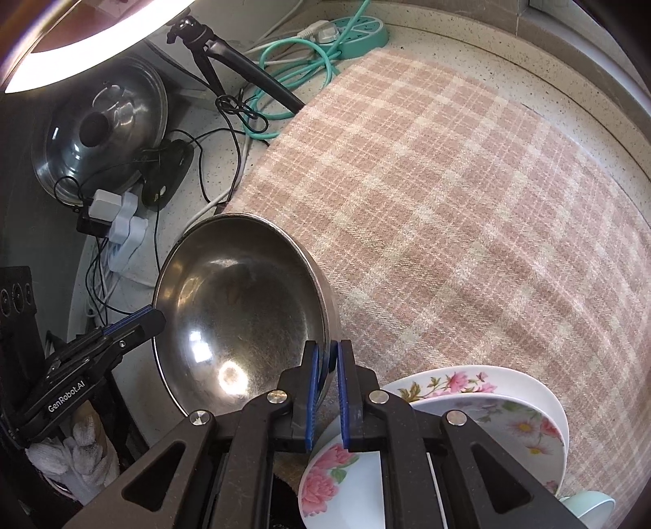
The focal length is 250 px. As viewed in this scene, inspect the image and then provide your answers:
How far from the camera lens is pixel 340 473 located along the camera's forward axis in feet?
0.410

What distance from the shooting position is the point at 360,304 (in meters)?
0.181

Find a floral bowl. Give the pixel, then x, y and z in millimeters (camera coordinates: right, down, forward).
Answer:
[341, 479], at (9, 127, 126)

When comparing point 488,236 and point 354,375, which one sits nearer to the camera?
point 354,375

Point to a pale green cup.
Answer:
[589, 505]

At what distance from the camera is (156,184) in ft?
1.089

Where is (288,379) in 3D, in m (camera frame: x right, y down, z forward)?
(-0.015, 0.039, 0.095)

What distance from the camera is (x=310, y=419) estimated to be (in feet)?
0.235

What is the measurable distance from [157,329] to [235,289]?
69mm

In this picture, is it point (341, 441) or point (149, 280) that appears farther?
point (149, 280)

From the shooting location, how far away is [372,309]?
0.581 ft

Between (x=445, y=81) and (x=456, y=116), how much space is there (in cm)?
5.3

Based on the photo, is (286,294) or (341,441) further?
(286,294)

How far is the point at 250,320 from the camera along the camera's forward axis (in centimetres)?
16.2

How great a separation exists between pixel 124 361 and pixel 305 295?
1.433 ft

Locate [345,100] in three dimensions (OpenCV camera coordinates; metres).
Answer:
(0.018, -0.182, 0.202)

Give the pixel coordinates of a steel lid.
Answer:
[97,129]

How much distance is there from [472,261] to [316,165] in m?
0.150

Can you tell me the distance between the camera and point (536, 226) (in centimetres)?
13.6

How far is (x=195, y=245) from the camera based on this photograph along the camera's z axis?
0.159m
